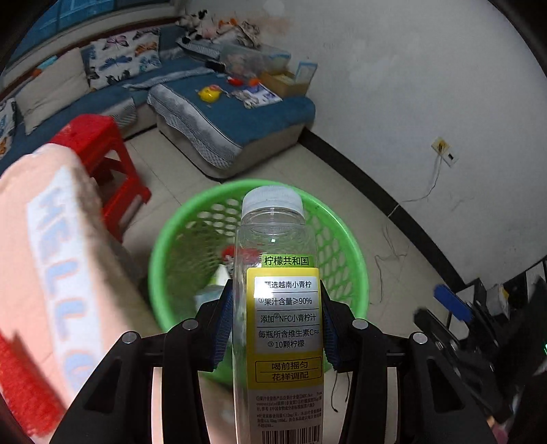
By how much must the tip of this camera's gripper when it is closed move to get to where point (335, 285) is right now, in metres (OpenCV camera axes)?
(0.096, 0.046, 0.174)

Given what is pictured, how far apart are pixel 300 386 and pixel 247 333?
3.4cm

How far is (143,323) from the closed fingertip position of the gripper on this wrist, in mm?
154

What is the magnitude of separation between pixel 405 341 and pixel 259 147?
3.503ft

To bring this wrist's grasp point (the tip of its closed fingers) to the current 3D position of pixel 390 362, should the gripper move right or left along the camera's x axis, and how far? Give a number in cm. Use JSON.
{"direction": "right", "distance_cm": 4.6}

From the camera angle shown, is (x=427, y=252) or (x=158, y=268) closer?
(x=158, y=268)

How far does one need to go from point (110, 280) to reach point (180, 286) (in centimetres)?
9.8

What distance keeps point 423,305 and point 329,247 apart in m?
1.20

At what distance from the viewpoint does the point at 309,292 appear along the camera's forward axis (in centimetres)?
9.2

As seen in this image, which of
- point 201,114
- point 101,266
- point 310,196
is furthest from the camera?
point 201,114

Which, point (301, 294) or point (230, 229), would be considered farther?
point (230, 229)

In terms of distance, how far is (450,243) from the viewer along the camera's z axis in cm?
104.6

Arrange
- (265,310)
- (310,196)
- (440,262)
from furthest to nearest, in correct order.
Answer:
1. (440,262)
2. (310,196)
3. (265,310)

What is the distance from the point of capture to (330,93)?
1.07m

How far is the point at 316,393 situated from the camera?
0.234 feet

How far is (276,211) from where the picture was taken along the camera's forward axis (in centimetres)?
11.9

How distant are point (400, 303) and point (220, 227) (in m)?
1.13

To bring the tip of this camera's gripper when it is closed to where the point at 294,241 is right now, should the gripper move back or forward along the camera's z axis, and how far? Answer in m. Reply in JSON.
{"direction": "back", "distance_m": 0.024}

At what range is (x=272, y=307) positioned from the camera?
3.45 inches

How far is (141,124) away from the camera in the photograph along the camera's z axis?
1.05 m

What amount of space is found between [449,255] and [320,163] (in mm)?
1156

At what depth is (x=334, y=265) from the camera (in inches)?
12.28

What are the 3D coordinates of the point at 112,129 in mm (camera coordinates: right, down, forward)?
(-566, -365, 515)

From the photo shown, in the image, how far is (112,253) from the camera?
21.8 cm

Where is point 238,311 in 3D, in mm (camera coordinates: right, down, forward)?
(-16, 37, 93)

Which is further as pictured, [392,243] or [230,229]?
[392,243]

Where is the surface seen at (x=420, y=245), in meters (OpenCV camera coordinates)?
(1.049, 0.094, 1.227)
